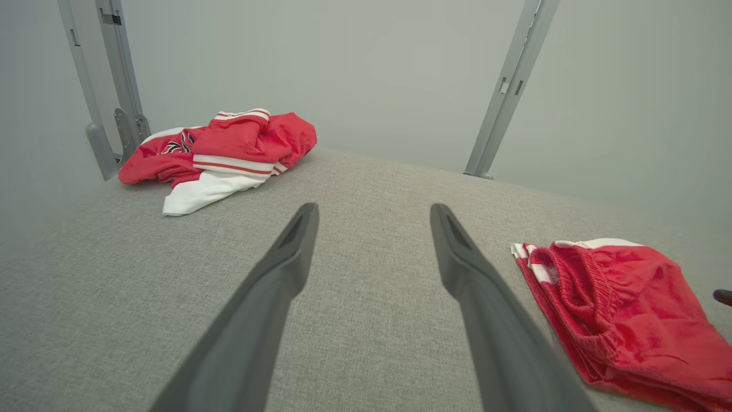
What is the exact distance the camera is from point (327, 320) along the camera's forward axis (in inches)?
8.22

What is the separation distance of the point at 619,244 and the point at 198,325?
15.94 inches

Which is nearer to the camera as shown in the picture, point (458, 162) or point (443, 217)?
point (443, 217)

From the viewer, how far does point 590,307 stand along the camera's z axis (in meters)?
0.21

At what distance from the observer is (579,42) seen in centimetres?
62.1

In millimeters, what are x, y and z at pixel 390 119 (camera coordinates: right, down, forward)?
(71, -211, 750)

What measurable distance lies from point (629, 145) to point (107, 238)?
1.07m

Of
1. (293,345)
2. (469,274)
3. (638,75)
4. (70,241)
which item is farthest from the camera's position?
(638,75)

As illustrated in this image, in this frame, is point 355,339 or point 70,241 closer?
point 355,339

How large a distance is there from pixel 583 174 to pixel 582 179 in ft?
0.06

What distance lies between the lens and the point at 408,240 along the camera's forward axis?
0.953ft

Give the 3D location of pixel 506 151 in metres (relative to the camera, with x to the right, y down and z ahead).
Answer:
(0.395, -0.129, 0.770)

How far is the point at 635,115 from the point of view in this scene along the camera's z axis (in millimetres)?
684

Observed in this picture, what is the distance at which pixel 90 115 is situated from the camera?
653mm

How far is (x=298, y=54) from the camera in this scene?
0.69 meters

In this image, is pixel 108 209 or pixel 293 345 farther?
pixel 108 209

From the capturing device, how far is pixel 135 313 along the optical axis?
7.65 inches

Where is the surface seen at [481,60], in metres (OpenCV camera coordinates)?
(0.281, -0.329, 0.662)

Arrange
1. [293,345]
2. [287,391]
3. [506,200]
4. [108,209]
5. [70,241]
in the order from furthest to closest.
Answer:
[506,200] > [108,209] > [70,241] > [293,345] > [287,391]

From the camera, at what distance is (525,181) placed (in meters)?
0.81

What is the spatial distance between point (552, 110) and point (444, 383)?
2.482ft

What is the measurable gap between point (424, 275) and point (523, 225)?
17.5 centimetres

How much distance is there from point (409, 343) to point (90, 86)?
2.961 feet
